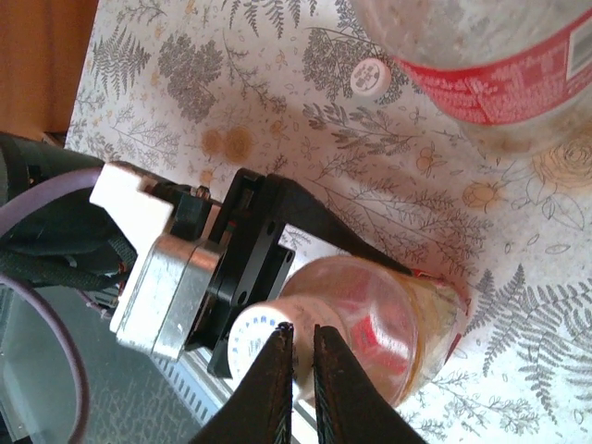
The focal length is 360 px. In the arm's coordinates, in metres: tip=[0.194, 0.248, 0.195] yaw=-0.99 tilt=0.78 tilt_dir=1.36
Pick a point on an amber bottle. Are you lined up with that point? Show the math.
Amber bottle: pixel (379, 324)
Spot straight below the gripper: (351, 326)
Gap right in the picture: about 0.004 m
Gap up in the picture: about -0.001 m
Picture right, in the arm's axes = (cos(yaw), sin(yaw)) = (cos(-0.99), sin(-0.99)) = (0.549, -0.836)
Picture up, in the arm's axes = (-sin(yaw), cos(yaw)) = (0.836, 0.549)
Move = gap right * picture right + gap up * picture up = 0.004 * (0.549, -0.836) + (-0.001) * (0.836, 0.549) = (0.001, -0.004) m
Target = tip + move = (0.194, 0.248) + (0.001, -0.004) = (0.195, 0.244) m
Distance to move = sqrt(0.001^2 + (-0.004)^2) = 0.004 m
Lined up (within 0.02 m)? 0.004 < 0.02, so yes
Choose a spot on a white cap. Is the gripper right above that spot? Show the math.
White cap: pixel (252, 340)
Spot straight below the gripper: (351, 326)
Gap right in the picture: about -0.015 m
Gap up in the picture: about 0.000 m
Picture right, in the arm's axes = (cos(yaw), sin(yaw)) = (cos(-0.99), sin(-0.99)) = (0.549, -0.836)
Picture up, in the arm's axes = (-sin(yaw), cos(yaw)) = (0.836, 0.549)
Move = gap right * picture right + gap up * picture up = -0.015 * (0.549, -0.836) + 0.000 * (0.836, 0.549) = (-0.008, 0.013) m
Target = tip + move = (0.194, 0.248) + (-0.008, 0.013) = (0.186, 0.261) m
Distance to move = sqrt((-0.008)^2 + 0.013^2) = 0.015 m
Lined up (within 0.02 m)? 0.015 < 0.02, so yes
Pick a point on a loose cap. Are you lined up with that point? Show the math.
Loose cap: pixel (370, 77)
Spot straight below the gripper: (351, 326)
Gap right in the picture: about -0.051 m, after correcting for the viewing angle (in raw pixels, the point is right of the landing spot)
Gap up in the picture: about 0.153 m
Picture right, in the arm's axes = (cos(yaw), sin(yaw)) = (cos(-0.99), sin(-0.99)) = (0.549, -0.836)
Picture up, in the arm's axes = (-sin(yaw), cos(yaw)) = (0.836, 0.549)
Move = gap right * picture right + gap up * picture up = -0.051 * (0.549, -0.836) + 0.153 * (0.836, 0.549) = (0.100, 0.127) m
Target = tip + move = (0.194, 0.248) + (0.100, 0.127) = (0.294, 0.375) m
Distance to move = sqrt(0.100^2 + 0.127^2) = 0.162 m
Lined up (within 0.02 m)? 0.162 >= 0.02, so no
